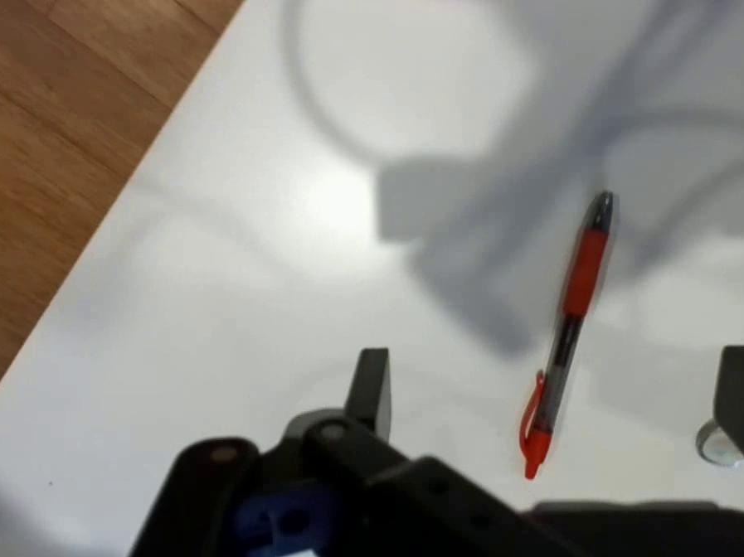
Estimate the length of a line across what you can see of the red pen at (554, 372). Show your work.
True size ≈ 15.3 cm
Edges: (524, 473), (609, 191)
Size in the image = √((609 - 524)² + (473 - 191)²) = 295 px
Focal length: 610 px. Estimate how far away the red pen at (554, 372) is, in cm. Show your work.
Depth = focal length × true size / size in the image = 610 × 15.3 / 295 = 31.6 cm
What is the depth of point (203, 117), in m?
0.27
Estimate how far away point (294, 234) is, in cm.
28.3
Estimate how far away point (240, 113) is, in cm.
26.5
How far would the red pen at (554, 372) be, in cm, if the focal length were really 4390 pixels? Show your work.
Depth = focal length × true size / size in the image = 4390 × 15.3 / 295 = 227.7 cm
